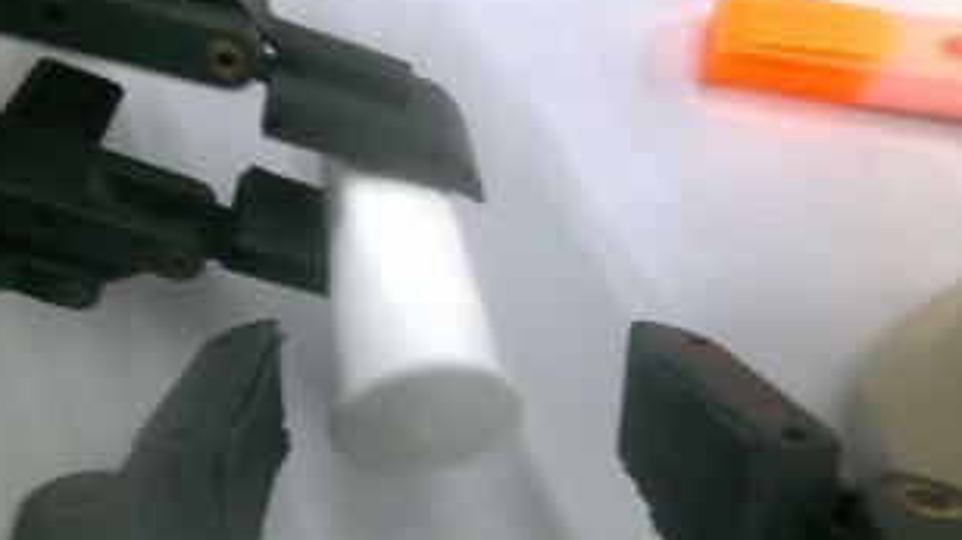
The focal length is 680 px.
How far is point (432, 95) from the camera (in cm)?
12.1
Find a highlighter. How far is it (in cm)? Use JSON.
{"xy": [810, 48], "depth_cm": 17.1}
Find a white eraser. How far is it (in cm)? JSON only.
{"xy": [429, 407], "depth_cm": 9.8}
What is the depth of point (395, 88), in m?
0.115
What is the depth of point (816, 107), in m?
0.180
